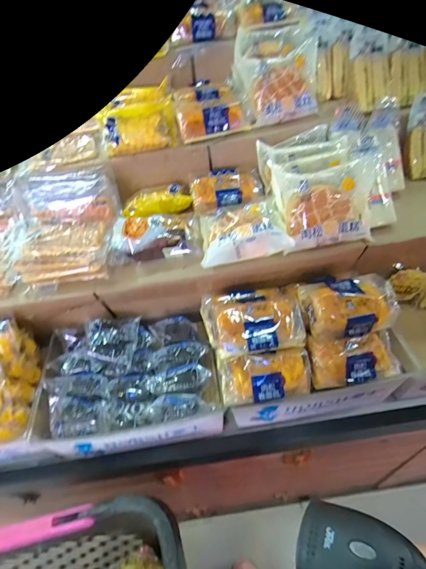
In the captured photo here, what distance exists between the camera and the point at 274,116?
2.028ft

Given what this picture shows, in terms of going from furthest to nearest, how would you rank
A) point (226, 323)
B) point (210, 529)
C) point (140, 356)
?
point (210, 529) > point (140, 356) > point (226, 323)

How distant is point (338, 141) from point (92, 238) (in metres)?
0.465

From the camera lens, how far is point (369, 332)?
1.663 feet

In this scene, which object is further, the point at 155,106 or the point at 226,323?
the point at 155,106

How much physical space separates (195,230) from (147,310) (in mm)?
177

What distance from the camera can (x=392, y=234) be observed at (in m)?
0.526

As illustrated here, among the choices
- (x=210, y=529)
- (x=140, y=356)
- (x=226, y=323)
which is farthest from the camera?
(x=210, y=529)

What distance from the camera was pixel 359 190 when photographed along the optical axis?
0.506 meters

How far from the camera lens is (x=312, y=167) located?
0.540 m

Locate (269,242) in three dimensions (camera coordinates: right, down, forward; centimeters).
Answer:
(8.6, -6.5, 50.0)

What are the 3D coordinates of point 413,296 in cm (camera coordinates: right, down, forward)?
(38.1, 2.2, 61.9)

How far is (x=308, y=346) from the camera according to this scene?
0.496m

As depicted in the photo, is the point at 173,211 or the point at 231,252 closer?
the point at 231,252

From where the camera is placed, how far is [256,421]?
55.7 cm

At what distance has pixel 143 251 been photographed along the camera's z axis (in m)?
0.524

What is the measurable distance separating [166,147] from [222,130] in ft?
0.361

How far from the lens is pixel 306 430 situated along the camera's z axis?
0.594 m

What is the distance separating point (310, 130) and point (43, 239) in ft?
1.682

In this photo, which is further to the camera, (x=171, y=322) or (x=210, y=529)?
(x=210, y=529)

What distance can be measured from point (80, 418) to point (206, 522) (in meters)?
0.865

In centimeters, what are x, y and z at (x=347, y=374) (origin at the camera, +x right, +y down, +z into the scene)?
(19.9, 13.3, 48.1)

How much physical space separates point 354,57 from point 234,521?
135.1cm
